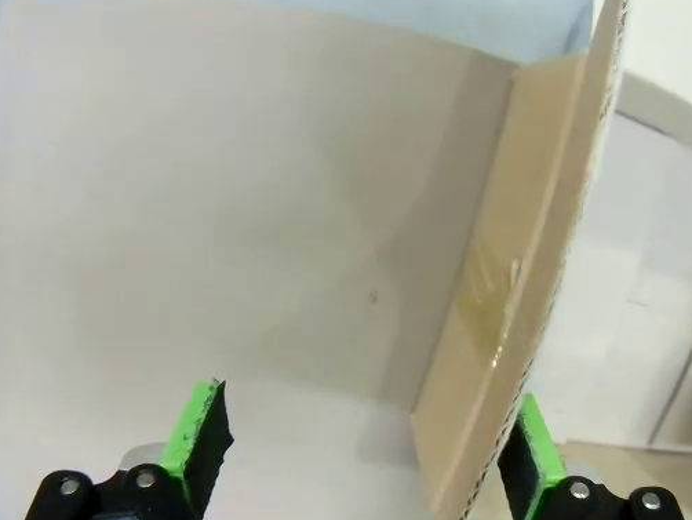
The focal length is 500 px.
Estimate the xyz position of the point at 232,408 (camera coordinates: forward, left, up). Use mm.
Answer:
(347, 83, -109)

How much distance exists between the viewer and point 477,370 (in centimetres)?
24.5

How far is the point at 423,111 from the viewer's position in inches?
11.86

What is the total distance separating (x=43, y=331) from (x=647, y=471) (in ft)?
1.632

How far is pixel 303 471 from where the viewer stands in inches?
14.22

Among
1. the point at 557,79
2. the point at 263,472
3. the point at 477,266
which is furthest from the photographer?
the point at 263,472

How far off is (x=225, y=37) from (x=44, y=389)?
0.991 ft

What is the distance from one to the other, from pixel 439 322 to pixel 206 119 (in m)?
0.203

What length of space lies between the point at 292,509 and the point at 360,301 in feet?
0.615

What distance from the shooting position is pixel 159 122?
301mm

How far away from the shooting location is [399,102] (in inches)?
11.81

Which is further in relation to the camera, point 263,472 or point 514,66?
point 263,472

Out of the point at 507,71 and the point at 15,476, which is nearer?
the point at 507,71

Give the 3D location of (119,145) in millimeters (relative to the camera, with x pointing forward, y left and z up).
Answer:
(304, 150, 77)

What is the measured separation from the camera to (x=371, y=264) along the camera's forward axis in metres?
0.324

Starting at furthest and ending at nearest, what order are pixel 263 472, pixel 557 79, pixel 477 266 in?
pixel 263 472
pixel 477 266
pixel 557 79

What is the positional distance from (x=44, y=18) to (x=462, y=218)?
0.325 meters

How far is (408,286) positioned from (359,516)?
200 mm

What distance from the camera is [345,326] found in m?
0.333

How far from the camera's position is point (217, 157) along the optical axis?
30.7cm

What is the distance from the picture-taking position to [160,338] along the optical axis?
0.334 meters

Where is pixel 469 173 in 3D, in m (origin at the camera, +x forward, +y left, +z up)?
(0.310, -0.079, 0.056)

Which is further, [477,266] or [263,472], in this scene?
[263,472]
